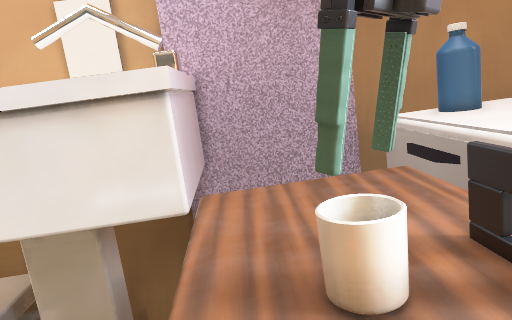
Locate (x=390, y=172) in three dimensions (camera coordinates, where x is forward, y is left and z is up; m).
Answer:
(0.670, -0.241, -0.022)

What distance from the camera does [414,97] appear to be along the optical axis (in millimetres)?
1407

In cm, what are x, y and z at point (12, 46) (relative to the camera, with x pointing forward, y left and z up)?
(127.2, 82.9, 38.7)

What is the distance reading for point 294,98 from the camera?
48.61 inches

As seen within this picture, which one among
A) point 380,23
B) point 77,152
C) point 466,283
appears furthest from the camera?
point 380,23

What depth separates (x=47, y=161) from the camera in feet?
2.306

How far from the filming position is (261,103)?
1230 mm

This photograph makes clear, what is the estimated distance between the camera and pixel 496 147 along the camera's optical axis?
0.328 metres

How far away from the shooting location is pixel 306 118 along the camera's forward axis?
124.9cm

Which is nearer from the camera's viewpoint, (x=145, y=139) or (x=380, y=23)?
(x=145, y=139)

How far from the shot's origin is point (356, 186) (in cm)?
61.4

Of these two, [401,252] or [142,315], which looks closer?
[401,252]

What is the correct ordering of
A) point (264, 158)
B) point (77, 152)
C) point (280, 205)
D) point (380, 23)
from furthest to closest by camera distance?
point (380, 23)
point (264, 158)
point (77, 152)
point (280, 205)

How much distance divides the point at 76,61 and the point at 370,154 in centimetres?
111.2

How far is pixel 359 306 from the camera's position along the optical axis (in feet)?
0.916

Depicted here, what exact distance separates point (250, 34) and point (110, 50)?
49.2cm

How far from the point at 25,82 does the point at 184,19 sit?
61.5 cm

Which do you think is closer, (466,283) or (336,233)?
(336,233)

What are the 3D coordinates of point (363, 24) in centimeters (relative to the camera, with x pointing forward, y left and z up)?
(134.6, -38.7, 48.8)

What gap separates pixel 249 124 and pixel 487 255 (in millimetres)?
947

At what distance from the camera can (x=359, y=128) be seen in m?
1.412

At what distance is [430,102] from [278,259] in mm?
1247

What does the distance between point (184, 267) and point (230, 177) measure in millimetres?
861
